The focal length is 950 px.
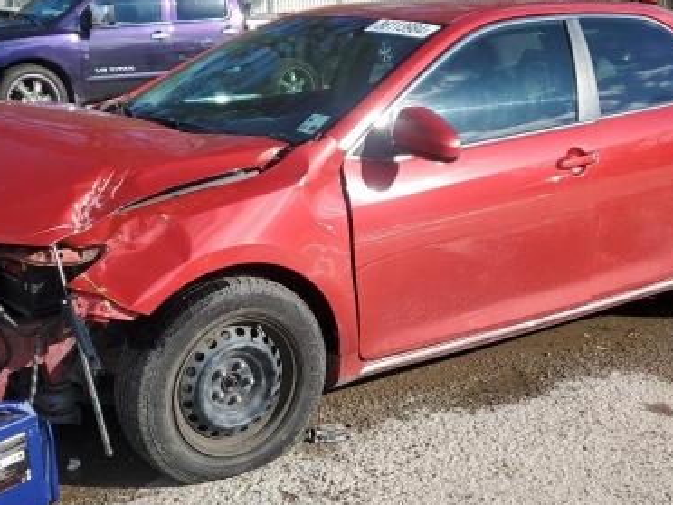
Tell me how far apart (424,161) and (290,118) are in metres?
0.57

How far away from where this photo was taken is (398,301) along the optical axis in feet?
12.4

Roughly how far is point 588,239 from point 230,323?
6.05 ft

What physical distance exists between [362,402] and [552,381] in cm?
96

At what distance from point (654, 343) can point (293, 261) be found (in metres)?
2.47

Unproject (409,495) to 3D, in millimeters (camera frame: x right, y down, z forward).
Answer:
(268, 889, 3493)

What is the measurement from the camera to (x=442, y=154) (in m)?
3.53

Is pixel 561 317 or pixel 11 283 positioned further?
pixel 561 317

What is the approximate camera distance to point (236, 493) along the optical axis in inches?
137

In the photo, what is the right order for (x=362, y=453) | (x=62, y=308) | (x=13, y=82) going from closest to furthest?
(x=62, y=308) → (x=362, y=453) → (x=13, y=82)

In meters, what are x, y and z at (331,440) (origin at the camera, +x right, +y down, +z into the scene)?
(-0.02, 0.77, 3.88)

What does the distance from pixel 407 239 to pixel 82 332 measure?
1.32 m

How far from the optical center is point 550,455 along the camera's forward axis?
383 cm

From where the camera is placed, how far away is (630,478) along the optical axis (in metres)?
3.65

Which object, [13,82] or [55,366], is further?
[13,82]

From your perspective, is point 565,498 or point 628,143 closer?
point 565,498

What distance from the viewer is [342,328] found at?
3.66 metres

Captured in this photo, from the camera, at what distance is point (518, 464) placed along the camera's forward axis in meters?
3.74

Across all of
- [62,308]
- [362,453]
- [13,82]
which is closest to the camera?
[62,308]

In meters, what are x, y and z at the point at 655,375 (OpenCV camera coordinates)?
(1.55, 0.60, 4.63)

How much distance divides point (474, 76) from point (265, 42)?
118 centimetres

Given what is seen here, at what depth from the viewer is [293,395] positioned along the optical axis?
3.60m

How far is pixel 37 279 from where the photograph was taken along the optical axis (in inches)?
126
